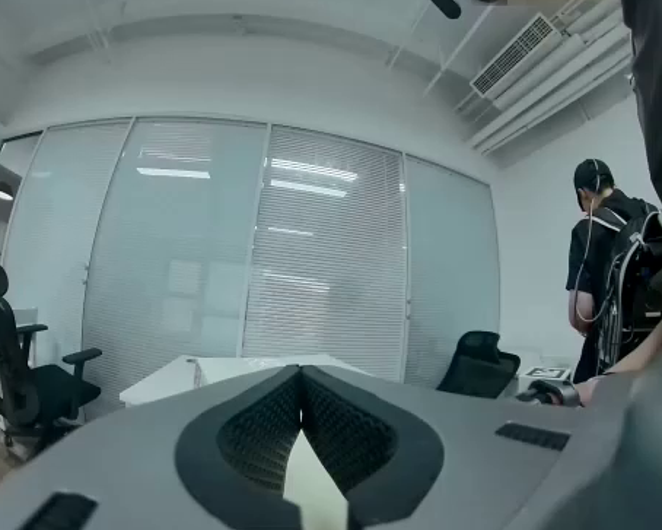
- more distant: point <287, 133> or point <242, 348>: point <287, 133>
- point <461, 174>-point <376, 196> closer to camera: point <376, 196>
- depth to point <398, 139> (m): 1.65
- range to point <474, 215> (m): 1.77
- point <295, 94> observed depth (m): 1.45
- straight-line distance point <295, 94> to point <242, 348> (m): 1.86
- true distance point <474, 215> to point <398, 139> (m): 0.91
